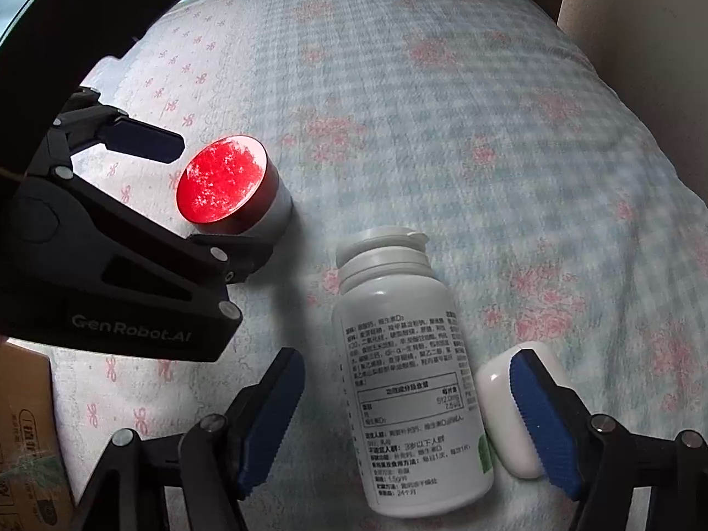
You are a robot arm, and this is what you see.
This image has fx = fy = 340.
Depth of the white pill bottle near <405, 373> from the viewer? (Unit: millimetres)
Roughly 105mm.
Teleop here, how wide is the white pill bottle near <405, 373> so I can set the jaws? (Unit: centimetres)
Roughly 4.5cm.
